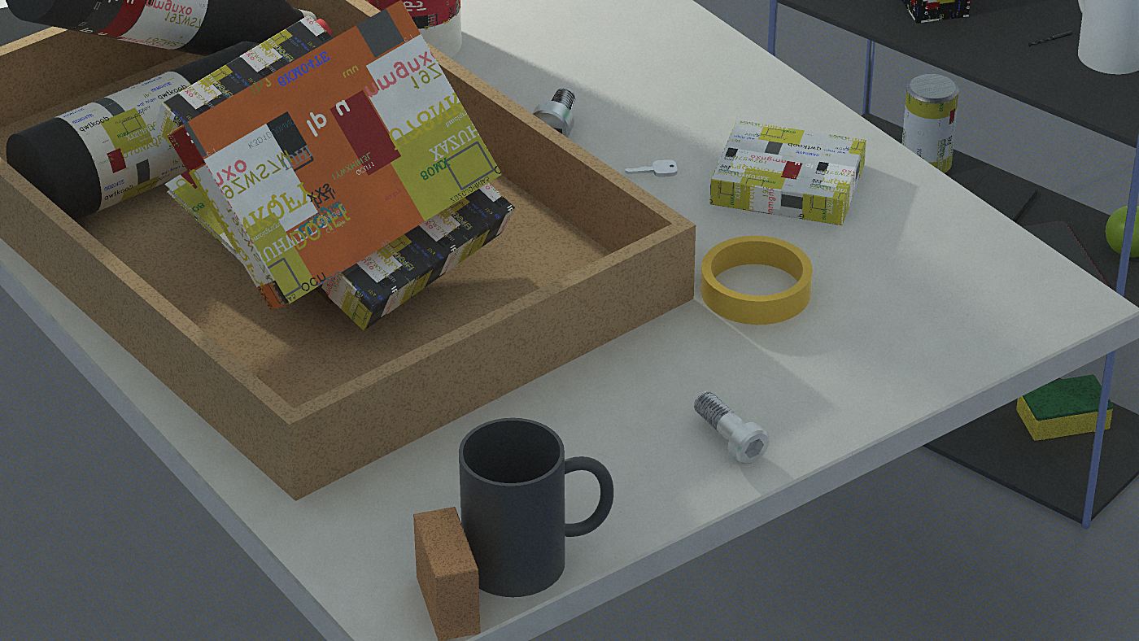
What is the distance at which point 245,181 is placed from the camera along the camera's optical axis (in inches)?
85.97

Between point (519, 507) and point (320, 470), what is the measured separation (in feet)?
0.681

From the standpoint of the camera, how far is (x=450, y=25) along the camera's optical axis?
2.580 meters

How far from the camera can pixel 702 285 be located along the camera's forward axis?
229.6 cm

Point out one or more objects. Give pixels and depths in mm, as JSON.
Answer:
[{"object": "mug", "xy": [521, 503], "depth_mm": 1964}]

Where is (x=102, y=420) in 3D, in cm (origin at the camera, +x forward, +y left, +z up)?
(366.5, 61.6, -13.1)

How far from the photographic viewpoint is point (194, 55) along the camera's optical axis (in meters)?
2.600

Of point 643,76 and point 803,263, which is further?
point 643,76

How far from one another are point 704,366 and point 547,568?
288mm

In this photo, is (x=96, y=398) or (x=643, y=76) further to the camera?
(x=96, y=398)

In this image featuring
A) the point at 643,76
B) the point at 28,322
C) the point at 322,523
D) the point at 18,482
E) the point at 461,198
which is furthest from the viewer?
the point at 28,322

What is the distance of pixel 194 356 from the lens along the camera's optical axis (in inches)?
84.47

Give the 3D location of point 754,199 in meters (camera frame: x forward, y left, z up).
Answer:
(2.393, -0.159, 0.104)

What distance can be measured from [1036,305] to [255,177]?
2.131ft

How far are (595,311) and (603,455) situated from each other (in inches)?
5.45

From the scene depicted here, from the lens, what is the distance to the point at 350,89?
7.290ft

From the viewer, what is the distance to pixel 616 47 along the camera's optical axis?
8.578 feet

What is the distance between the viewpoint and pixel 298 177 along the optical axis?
220.0 cm
